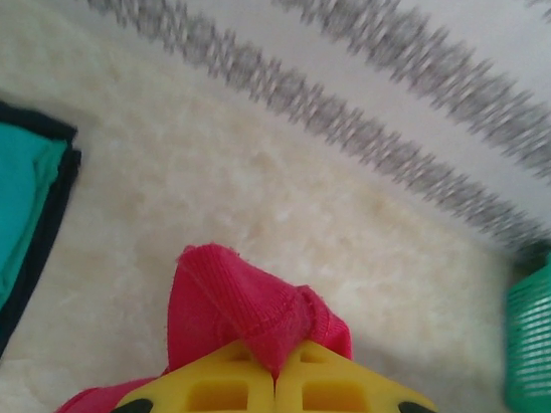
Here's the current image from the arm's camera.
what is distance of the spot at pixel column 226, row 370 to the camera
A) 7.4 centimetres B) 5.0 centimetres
A
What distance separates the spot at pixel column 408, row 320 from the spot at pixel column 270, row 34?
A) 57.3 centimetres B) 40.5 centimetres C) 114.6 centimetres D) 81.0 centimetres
B
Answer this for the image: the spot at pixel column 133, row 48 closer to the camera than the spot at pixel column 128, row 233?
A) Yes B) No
B
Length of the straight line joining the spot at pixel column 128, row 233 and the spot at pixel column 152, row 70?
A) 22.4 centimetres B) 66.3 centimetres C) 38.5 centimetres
A
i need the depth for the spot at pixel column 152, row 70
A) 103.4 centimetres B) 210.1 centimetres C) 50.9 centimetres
C
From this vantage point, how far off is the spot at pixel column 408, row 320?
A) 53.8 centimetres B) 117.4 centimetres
A
